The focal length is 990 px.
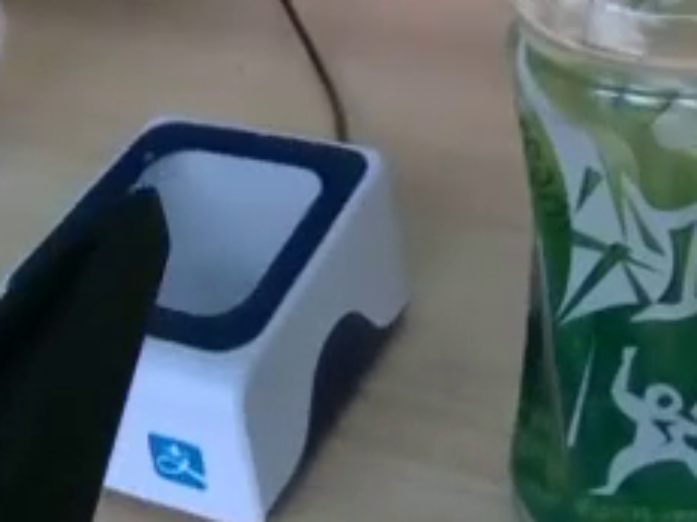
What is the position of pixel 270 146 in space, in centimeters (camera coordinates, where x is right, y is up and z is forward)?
(-2.3, 3.6, 31.3)

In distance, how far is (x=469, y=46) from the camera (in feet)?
1.607

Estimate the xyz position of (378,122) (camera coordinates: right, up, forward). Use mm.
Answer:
(16, 63, 445)

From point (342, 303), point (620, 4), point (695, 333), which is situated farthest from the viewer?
point (342, 303)

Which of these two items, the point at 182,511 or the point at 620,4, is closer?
the point at 620,4

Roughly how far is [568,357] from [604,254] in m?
0.032

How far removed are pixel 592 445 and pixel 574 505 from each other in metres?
0.021

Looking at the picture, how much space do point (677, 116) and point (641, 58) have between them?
0.040 feet

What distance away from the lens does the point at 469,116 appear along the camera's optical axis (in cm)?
43.6

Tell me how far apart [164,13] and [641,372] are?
42.9 cm

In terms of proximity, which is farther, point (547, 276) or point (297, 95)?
point (297, 95)

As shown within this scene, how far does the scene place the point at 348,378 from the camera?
0.301 m

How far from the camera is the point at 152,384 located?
9.92 inches

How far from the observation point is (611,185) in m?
0.178

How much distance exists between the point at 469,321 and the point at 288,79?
0.202m

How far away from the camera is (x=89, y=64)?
53.1 cm

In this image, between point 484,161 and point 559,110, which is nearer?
point 559,110

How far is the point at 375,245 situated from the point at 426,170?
0.114 metres

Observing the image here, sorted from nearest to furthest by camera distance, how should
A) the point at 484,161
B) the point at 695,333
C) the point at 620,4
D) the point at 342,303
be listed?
the point at 620,4
the point at 695,333
the point at 342,303
the point at 484,161

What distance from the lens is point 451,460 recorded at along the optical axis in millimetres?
288

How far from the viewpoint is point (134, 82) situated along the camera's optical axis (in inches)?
19.92

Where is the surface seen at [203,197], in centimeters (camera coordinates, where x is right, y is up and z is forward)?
(-4.1, 1.9, 29.8)

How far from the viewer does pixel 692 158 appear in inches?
6.64
